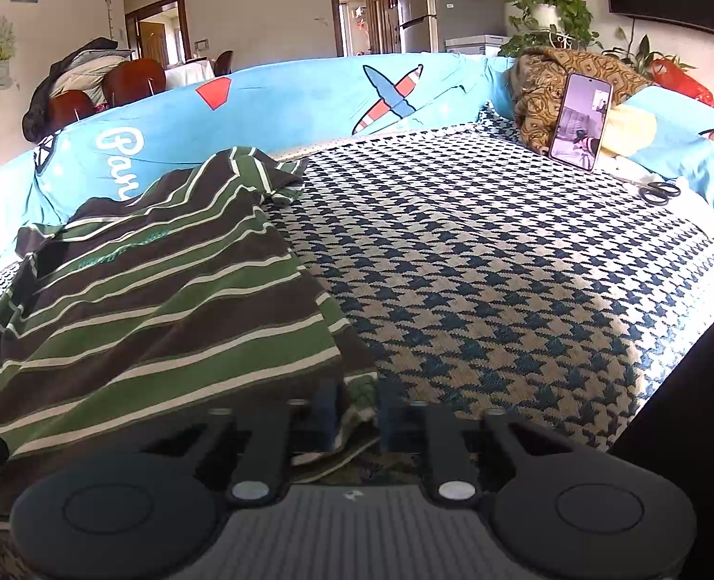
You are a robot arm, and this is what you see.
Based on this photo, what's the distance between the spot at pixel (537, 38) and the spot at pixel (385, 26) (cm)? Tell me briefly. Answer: Roughly 329 centimetres in a straight line.
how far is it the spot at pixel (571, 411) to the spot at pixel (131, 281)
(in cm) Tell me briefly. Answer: Close to 37 centimetres.
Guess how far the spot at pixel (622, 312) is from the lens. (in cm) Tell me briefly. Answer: About 20 centimetres from the camera.
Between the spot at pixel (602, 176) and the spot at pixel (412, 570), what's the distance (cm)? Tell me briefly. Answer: Around 56 centimetres, point to point.
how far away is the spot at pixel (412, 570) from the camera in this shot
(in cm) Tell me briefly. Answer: Around 4 centimetres.
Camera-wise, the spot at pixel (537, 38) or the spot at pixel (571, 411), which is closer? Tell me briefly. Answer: The spot at pixel (571, 411), by the look of it.
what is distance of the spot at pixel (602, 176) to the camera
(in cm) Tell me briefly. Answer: 41 centimetres.
